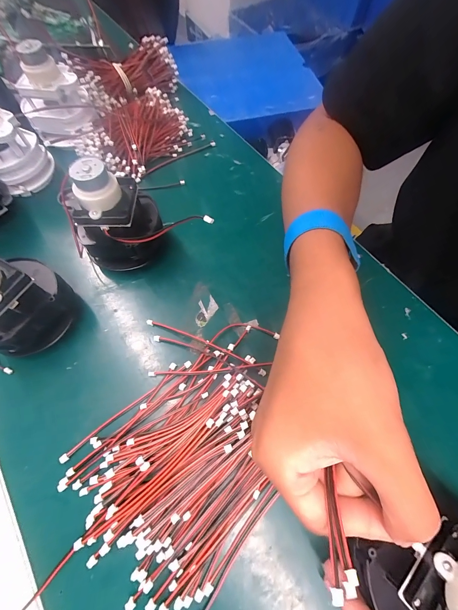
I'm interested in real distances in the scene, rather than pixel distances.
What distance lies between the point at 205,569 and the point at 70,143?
398 millimetres

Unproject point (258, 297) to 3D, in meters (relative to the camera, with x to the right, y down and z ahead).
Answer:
(0.026, -0.007, 0.238)

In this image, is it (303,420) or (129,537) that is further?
(129,537)

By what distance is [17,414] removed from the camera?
0.20m

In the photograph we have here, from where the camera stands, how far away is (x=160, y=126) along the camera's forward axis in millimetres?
300

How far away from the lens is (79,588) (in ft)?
0.51

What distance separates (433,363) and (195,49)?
107.3 centimetres

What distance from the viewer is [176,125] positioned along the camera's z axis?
1.003ft

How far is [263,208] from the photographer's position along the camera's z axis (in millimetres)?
279

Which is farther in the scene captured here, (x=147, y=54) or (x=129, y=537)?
(x=147, y=54)

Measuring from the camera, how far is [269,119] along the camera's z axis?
0.65 meters

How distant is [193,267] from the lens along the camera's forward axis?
9.80 inches

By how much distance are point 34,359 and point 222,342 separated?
149 mm

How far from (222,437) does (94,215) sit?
0.18 meters

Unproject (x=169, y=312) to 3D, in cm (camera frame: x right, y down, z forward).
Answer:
(-5.2, 0.6, 23.0)

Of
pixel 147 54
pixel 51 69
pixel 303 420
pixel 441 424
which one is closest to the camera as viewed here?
pixel 303 420

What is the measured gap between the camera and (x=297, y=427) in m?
0.12

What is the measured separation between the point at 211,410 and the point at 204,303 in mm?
89

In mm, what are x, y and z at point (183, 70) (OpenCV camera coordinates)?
(-124, -635, 713)

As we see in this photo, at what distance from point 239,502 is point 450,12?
0.34m

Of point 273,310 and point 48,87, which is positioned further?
point 48,87

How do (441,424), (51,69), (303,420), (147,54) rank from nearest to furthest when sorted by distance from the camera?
(303,420), (441,424), (51,69), (147,54)

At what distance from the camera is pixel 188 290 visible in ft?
0.79
